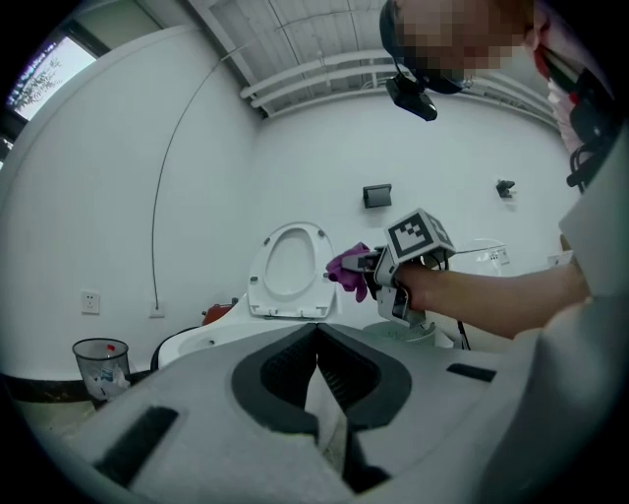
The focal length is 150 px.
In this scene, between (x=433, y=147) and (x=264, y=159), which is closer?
(x=433, y=147)

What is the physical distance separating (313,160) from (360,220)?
68.3 cm

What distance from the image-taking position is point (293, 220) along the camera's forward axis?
107.3cm

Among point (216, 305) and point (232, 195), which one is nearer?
point (216, 305)

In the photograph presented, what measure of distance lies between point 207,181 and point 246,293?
88.7 centimetres

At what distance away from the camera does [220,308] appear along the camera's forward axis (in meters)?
0.683

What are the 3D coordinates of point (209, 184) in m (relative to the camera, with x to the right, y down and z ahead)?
(-0.762, -0.480, 0.903)

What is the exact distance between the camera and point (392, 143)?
0.987 m

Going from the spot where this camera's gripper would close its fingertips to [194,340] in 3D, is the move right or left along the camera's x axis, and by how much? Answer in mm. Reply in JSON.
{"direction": "left", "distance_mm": 320}

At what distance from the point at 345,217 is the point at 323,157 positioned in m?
0.590

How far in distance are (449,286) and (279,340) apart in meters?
0.186

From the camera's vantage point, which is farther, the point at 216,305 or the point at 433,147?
the point at 433,147

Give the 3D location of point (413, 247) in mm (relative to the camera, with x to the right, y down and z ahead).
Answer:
(128, -3, 171)

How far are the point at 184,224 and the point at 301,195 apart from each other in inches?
32.51

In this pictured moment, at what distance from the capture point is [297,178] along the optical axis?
1.152m

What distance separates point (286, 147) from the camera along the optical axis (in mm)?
1293

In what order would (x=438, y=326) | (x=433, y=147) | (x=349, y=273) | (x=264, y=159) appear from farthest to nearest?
(x=264, y=159) > (x=433, y=147) > (x=438, y=326) > (x=349, y=273)

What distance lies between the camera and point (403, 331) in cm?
66.4

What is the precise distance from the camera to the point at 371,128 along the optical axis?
3.535ft

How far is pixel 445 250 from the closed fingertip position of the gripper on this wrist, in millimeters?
179

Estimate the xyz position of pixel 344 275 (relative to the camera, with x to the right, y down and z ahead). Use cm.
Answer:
(6.3, 5.2, 30.1)

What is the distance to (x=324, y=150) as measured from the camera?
1.146 m

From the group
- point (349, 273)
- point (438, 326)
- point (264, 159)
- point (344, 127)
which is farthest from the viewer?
point (264, 159)

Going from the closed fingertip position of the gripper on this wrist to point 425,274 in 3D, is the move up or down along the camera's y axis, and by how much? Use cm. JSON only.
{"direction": "up", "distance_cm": 2.2}

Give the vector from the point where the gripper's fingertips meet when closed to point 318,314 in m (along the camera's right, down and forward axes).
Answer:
(0.008, 0.164, 0.366)

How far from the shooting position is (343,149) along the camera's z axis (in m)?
1.093

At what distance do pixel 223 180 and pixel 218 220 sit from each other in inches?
13.71
